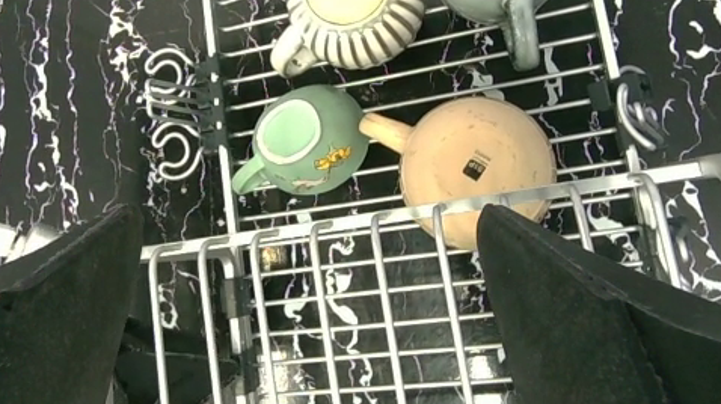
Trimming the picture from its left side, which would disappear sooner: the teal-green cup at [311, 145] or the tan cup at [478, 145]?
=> The teal-green cup.
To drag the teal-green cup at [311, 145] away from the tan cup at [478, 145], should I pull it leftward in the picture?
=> Yes.
